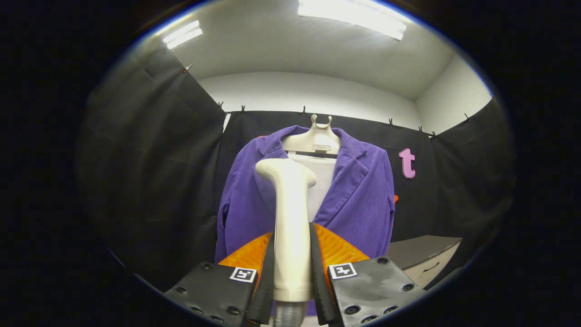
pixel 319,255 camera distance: 3.2 inches
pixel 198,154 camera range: 34.3 inches
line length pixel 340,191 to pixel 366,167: 3.9 inches
